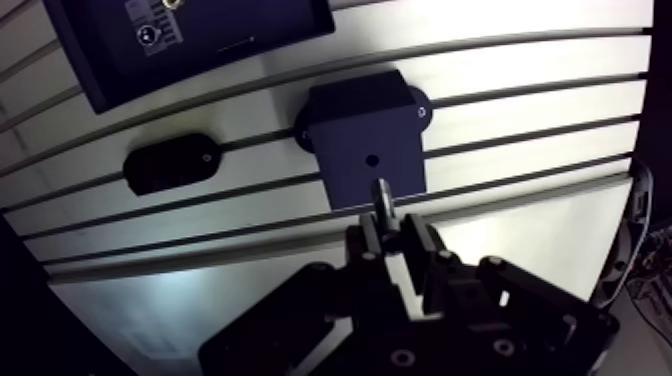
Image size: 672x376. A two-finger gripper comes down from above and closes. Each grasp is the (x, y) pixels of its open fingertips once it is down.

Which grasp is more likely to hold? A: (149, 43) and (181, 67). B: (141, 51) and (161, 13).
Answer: B

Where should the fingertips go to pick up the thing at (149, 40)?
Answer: [[141, 13], [161, 52]]

